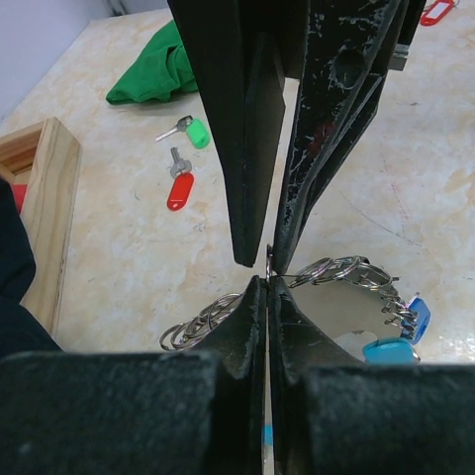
**Question:** Which object is farther from the gripper's fingertips in 3D space, the green cloth at (159, 73) or the green key at (197, 133)? Format: JSON
**Answer:** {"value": "green cloth"}

**Question:** From the red-tagged key at (181, 187), is the gripper toward the right or left edge of the image? Format: JSON
**Answer:** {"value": "right"}

**Question:** To be placed on the red-tagged key at (181, 187), does the green cloth at (159, 73) have to go down or up in the frame? Format: JSON
**Answer:** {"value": "down"}

